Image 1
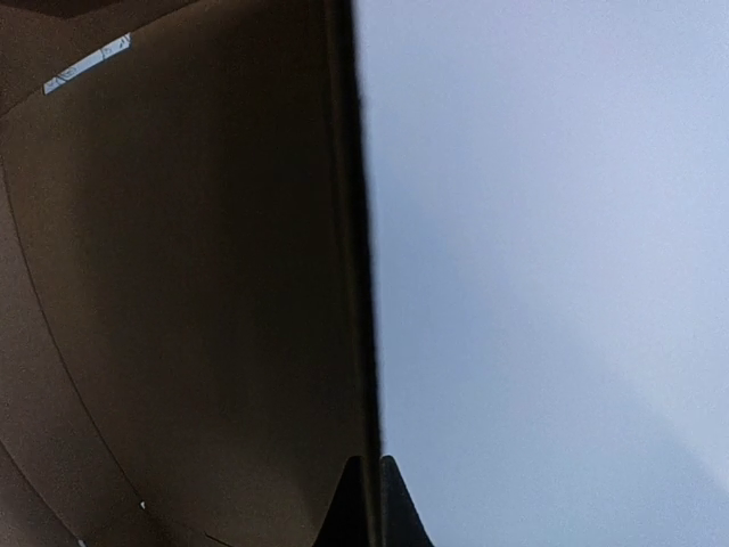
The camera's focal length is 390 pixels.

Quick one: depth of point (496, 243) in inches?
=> about 17.9 in
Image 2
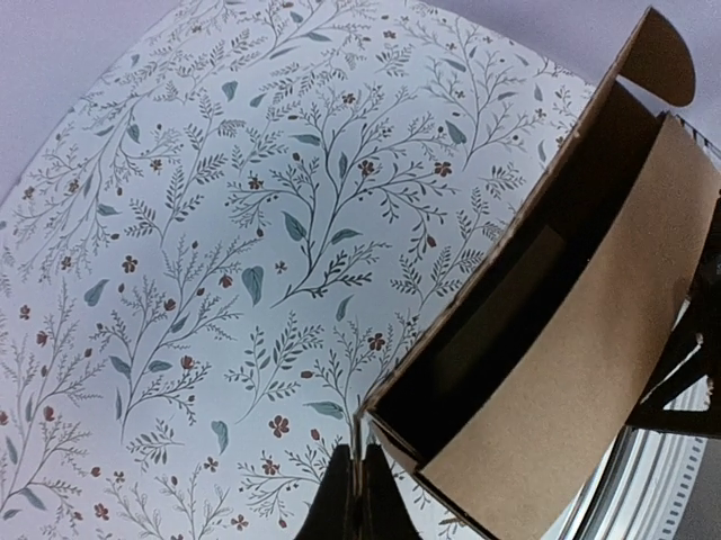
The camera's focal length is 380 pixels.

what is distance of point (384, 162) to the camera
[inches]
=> about 14.2 in
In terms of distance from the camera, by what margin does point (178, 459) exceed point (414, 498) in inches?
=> about 7.9 in
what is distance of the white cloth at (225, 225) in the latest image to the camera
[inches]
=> about 13.1 in
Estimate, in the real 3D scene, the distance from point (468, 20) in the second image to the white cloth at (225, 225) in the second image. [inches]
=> about 16.7 in
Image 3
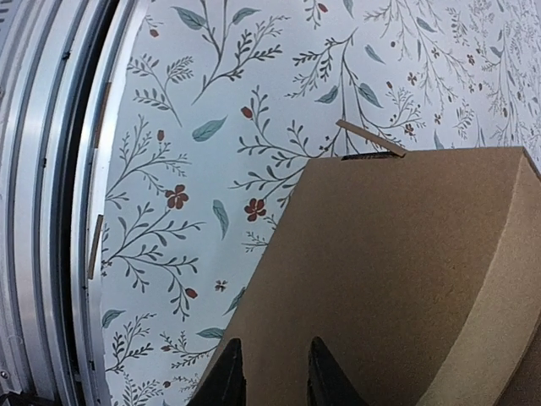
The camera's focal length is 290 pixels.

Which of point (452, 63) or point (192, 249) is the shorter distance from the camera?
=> point (192, 249)
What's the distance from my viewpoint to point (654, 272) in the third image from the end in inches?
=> about 15.1 in
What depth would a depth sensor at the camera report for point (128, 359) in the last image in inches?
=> about 8.4 in
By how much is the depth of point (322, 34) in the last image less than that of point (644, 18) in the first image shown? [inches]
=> 3.6 in
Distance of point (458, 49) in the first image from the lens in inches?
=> about 16.7 in
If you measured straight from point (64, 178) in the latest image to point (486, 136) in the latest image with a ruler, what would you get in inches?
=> about 19.0 in
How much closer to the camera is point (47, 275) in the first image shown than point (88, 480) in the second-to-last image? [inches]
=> 2.6 in
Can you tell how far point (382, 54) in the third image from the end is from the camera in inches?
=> about 18.1 in
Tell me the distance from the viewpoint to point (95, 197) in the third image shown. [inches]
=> about 8.2 in
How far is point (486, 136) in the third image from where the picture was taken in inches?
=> about 12.2 in
